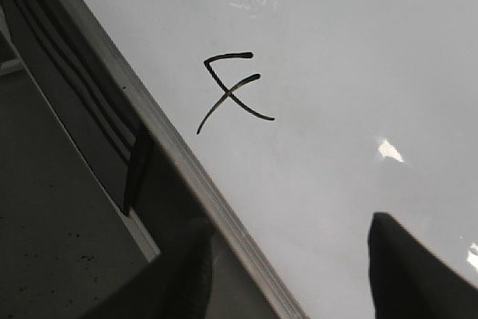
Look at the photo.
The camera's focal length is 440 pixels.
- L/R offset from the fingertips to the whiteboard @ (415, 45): right by 0.088 m
